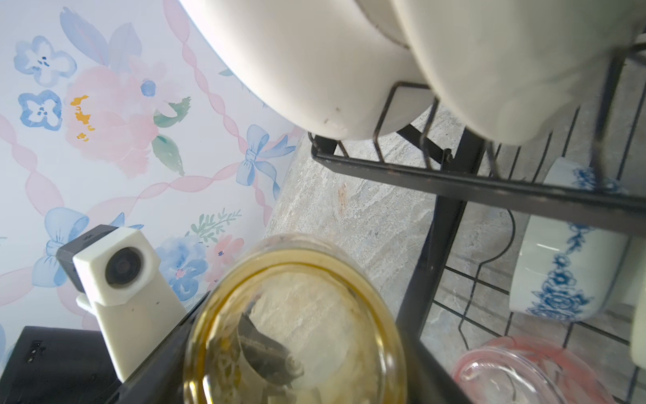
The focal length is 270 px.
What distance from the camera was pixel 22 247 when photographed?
1.346 ft

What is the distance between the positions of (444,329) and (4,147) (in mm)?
673

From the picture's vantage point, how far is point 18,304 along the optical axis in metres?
0.43

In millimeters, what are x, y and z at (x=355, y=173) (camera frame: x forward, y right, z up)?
(139, 16, 14)

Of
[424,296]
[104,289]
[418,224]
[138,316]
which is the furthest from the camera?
[418,224]

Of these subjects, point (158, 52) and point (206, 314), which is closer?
point (206, 314)

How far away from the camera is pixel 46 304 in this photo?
0.45m

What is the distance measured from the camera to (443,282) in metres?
0.34

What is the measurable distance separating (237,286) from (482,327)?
11.91 inches

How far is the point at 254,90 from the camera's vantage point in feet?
0.29

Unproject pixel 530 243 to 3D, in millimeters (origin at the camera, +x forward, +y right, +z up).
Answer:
(188, 129, -24)

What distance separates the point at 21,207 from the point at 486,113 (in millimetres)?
637

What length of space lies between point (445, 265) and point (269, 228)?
0.41 m

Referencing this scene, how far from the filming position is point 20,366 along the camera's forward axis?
0.530 ft

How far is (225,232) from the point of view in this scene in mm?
645

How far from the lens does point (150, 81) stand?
0.48 metres

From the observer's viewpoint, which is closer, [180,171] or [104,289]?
[104,289]

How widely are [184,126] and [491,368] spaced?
587 millimetres

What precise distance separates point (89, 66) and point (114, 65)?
0.127ft

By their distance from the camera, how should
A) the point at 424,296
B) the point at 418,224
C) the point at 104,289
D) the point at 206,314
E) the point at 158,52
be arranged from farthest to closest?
1. the point at 158,52
2. the point at 418,224
3. the point at 424,296
4. the point at 104,289
5. the point at 206,314

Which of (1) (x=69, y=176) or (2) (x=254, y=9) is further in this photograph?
(1) (x=69, y=176)

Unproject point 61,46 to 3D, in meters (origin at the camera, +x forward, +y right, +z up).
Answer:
(0.391, -0.436, 0.243)

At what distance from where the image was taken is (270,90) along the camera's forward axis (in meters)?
0.09
